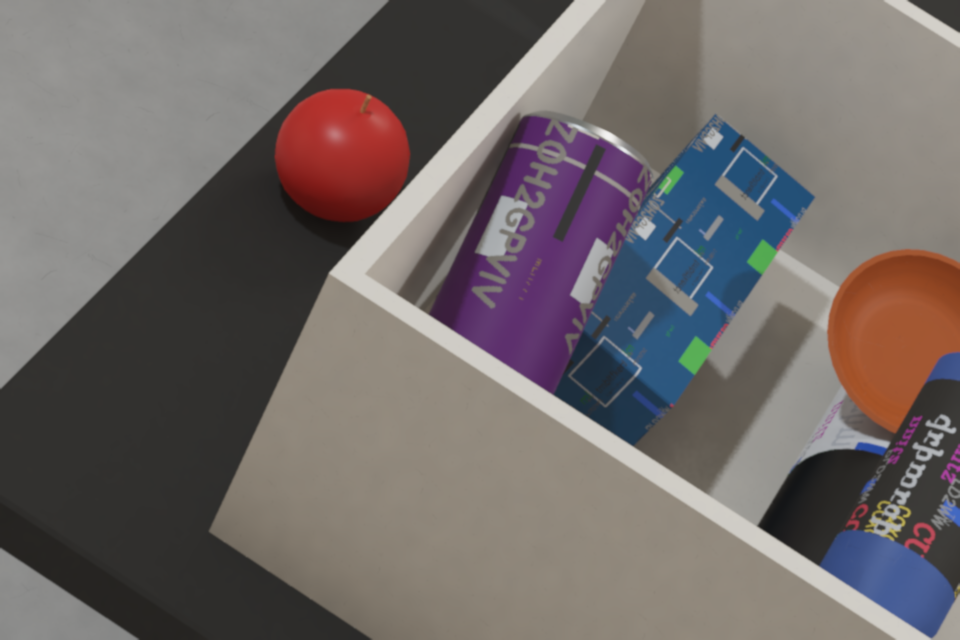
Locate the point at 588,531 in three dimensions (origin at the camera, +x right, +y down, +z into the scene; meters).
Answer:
(0.044, 0.086, 1.148)

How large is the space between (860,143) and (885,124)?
19 millimetres

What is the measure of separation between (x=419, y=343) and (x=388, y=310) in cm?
1.8

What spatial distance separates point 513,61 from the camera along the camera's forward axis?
155.3 cm

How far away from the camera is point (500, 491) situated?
3.798 ft

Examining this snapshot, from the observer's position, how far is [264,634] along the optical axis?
1.219m

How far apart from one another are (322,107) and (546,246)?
0.612 feet

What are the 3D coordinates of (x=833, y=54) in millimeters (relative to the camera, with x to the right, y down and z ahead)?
(180, -135, 1440)

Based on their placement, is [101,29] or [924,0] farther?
[101,29]

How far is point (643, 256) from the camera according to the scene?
53.13 inches

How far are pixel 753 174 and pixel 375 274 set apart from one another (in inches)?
12.67

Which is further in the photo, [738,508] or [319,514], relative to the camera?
[738,508]

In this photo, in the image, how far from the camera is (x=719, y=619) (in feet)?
3.750

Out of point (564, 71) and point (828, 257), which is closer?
point (564, 71)

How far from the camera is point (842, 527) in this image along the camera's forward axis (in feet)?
3.993

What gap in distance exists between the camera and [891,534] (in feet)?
3.916

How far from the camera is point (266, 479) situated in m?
1.213

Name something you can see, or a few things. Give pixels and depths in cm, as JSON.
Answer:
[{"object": "bowl", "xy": [893, 329], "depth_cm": 134.0}, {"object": "can", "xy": [543, 244], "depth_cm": 124.4}]
